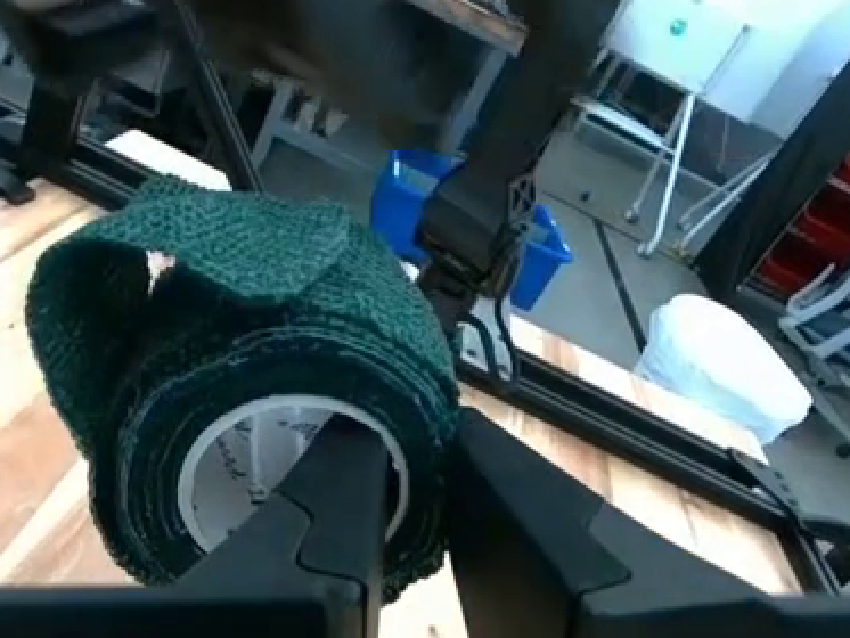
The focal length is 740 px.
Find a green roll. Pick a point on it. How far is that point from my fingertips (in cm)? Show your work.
Where the fingertips would meet: pixel (418, 434), depth ≈ 10.9 cm
Green roll: pixel (208, 354), depth ≈ 8.8 cm
Ahead = object depth − fingertip depth = 8.8 − 10.9 = -2.1 cm
Right of the fingertips ≈ -2.7 cm
Down from the fingertips ≈ -1.3 cm
Distance = √(ahead² + right² + down²) = √((-2.1)² + (-2.7)² + (-1.3)²) = 3.7 cm
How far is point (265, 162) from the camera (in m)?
2.69
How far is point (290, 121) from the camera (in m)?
2.52
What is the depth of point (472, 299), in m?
0.62
